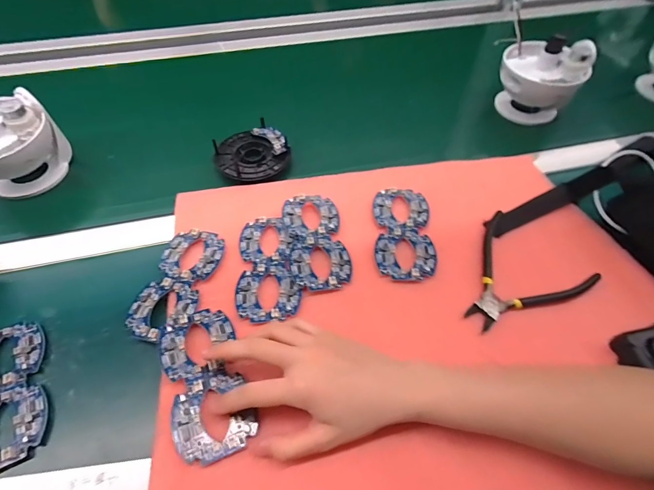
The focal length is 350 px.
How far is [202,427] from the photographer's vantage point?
0.283 meters

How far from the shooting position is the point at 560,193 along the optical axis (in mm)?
459

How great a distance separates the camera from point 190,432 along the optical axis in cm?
27.9

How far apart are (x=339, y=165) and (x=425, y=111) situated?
1.258 ft

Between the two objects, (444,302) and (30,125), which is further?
(30,125)

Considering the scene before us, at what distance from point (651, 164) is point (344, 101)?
3.021 ft

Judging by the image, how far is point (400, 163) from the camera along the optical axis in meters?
1.265

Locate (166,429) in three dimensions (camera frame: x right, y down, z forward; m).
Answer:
(-0.128, 0.147, 0.280)

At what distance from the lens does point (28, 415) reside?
0.978ft

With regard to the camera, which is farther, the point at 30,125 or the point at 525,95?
the point at 525,95

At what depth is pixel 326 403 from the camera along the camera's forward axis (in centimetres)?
26.6

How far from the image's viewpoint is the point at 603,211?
0.421m

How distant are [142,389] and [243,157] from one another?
0.308 meters

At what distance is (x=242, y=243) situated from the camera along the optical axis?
391 mm

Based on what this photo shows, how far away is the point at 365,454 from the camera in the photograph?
28.0 centimetres

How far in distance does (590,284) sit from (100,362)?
498 mm

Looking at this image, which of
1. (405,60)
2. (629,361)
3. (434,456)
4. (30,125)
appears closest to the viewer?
(434,456)

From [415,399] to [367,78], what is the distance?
1109mm

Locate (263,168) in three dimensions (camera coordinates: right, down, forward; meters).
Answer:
(-0.085, -0.103, 0.470)

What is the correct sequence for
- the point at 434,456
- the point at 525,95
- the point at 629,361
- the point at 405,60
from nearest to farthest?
the point at 434,456 < the point at 629,361 < the point at 525,95 < the point at 405,60

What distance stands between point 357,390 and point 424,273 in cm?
15.3

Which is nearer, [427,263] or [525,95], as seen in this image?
[427,263]

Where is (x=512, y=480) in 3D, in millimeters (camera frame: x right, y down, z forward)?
(142, 181, 269)
